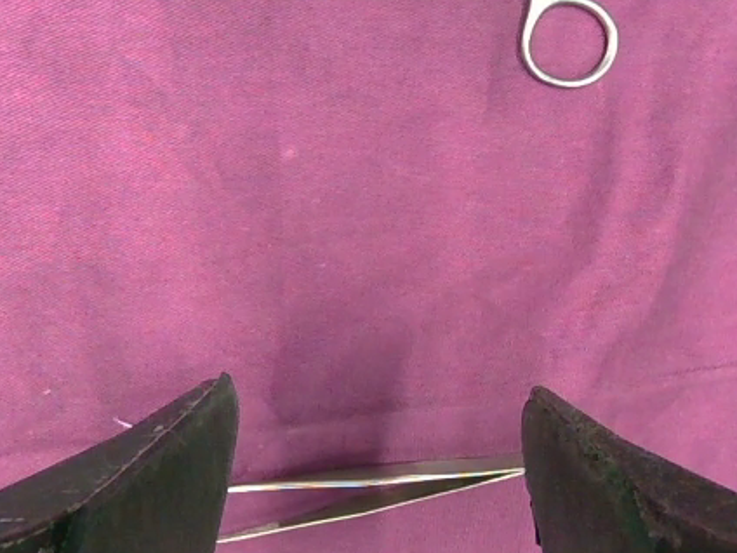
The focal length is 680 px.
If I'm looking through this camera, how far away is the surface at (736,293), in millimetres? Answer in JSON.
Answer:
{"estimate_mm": 223}
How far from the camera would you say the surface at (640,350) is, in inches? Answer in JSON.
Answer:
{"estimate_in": 8.6}
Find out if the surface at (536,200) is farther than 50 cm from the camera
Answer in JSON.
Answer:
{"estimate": false}
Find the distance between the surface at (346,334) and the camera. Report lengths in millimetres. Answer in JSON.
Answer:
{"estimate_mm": 195}
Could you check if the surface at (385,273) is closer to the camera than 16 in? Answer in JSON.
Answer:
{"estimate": true}
